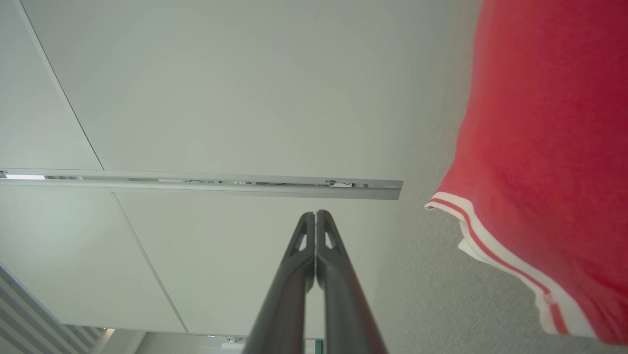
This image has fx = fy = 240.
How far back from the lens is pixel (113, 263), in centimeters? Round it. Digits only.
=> 107
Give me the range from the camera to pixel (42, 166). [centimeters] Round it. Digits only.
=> 81
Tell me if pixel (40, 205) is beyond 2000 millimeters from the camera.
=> No
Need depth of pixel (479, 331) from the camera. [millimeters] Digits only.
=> 205
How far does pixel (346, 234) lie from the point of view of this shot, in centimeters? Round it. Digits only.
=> 88
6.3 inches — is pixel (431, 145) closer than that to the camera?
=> No
